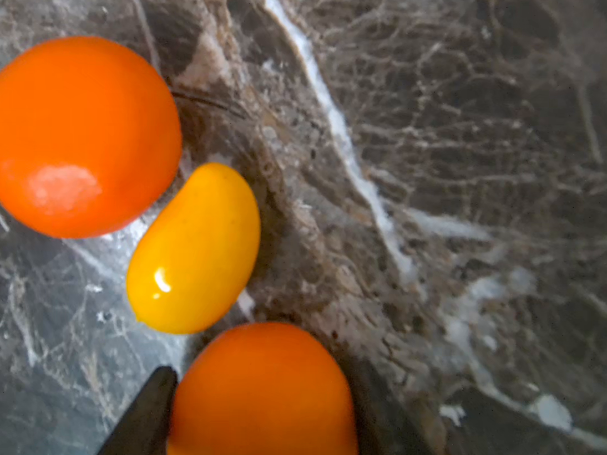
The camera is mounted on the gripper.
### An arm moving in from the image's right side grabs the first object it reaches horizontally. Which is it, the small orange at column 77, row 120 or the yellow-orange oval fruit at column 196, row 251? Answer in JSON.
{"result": "the yellow-orange oval fruit"}

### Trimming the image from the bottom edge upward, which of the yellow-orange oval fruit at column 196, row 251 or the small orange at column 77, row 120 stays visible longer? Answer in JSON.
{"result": "the small orange"}

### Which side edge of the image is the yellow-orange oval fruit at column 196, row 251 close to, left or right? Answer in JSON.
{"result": "left"}

